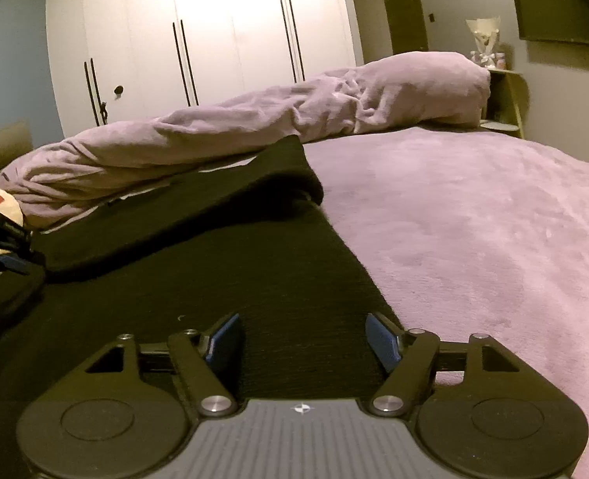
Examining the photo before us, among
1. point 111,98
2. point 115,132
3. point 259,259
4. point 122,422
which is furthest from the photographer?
point 111,98

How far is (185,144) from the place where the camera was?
1.888 ft

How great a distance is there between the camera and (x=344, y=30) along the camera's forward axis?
1.761 meters

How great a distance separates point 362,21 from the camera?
9.549 feet

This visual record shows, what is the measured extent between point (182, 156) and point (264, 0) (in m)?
1.859

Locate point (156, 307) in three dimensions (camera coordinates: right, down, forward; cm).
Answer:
(-10.0, 4.8, 19.1)

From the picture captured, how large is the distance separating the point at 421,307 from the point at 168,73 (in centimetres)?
230.3

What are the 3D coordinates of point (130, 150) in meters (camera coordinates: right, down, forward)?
(-0.379, -0.207, 0.575)

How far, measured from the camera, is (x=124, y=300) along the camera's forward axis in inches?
8.05

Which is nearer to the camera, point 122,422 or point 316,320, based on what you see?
point 122,422

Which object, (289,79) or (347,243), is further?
(289,79)

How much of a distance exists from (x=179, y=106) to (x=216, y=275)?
7.018 ft

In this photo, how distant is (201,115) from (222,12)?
5.798 feet

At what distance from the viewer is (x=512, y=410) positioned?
42mm

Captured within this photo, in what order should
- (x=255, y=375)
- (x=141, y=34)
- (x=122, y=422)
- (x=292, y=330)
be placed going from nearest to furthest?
(x=122, y=422) < (x=255, y=375) < (x=292, y=330) < (x=141, y=34)

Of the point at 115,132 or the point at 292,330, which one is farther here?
the point at 115,132

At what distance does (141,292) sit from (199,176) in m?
0.322

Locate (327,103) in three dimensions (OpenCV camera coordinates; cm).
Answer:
(7.0, -29.5, 58.0)

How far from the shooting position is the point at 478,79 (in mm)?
479

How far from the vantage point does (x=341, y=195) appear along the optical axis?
0.320m

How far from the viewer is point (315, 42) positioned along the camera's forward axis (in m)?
1.798

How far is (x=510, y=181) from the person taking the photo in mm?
278

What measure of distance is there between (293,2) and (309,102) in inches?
70.06
